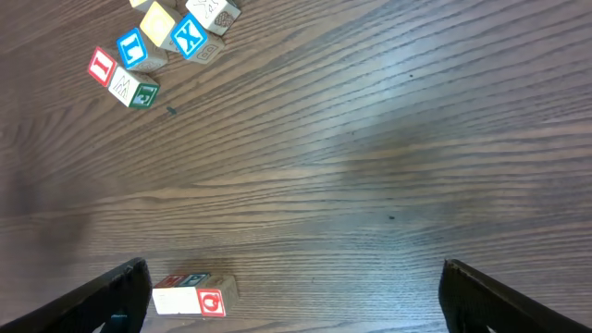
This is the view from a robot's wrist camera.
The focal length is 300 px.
Is the cube at column 198, row 43 inside 10 cm of the manipulator's finger tips?
Answer:
no
Q: how far are the fingertips from the pale block at column 161, row 19 (cm)? Reply in plain English.
Answer:
approx 27 cm
